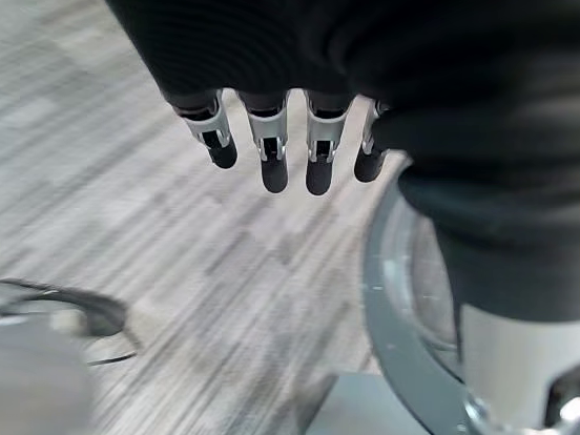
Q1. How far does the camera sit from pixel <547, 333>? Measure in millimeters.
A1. Roughly 69 millimeters from the viewpoint.

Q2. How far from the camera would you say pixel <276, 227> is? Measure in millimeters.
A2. I'd say 682 millimeters.

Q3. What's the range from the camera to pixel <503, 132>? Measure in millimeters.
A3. Looks like 52 millimeters.

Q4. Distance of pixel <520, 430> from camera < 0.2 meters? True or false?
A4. true

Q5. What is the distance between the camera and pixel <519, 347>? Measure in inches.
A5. I'd say 2.9 inches.

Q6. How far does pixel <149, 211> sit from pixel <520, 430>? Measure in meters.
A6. They're about 0.586 meters apart.

